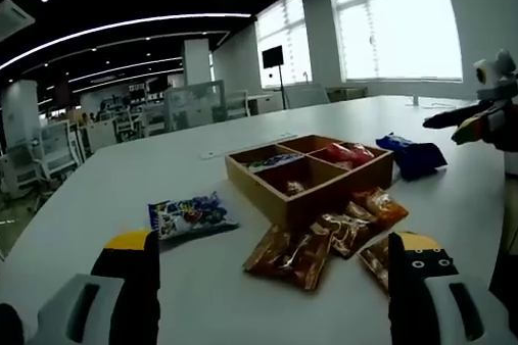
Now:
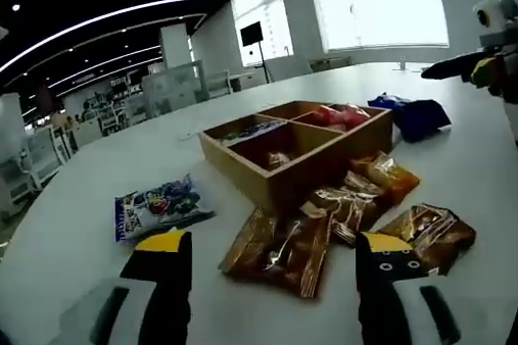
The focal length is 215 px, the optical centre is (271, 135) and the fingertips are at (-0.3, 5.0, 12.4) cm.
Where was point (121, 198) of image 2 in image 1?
[154, 205]
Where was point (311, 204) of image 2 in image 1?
[317, 224]
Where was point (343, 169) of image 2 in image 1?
[346, 200]
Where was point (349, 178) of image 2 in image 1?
[350, 207]
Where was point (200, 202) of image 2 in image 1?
[227, 216]
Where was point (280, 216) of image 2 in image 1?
[293, 231]
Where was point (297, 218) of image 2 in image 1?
[306, 234]
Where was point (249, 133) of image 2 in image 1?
[272, 162]
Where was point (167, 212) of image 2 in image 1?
[199, 221]
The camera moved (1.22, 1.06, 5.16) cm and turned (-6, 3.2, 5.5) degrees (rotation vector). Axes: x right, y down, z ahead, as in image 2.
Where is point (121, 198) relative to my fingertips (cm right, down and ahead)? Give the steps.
Match in image 1: (154, 205)
Lens distortion: too large to triangulate
Depth by eye ≈ 20.6 cm
Right of the camera ≈ -18.3 cm
Down from the camera ≈ 7.7 cm
From the fingertips = (right, down, depth) - fingertips = (-18.3, 7.7, 20.6) - (-0.3, 5.0, 12.4) = (-18.0, 2.7, 8.2) cm
Is that point where the fingertips would close? no
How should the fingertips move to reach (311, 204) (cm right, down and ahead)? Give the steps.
Match in image 1: (317, 224)
Lens distortion: too large to triangulate
Depth by eye ≈ 16.3 cm
Right of the camera ≈ 3.2 cm
Down from the camera ≈ 5.5 cm
From the fingertips = (right, down, depth) - fingertips = (3.2, 5.5, 16.3) - (-0.3, 5.0, 12.4) = (3.5, 0.5, 3.9) cm
Is that point where the fingertips would close? no
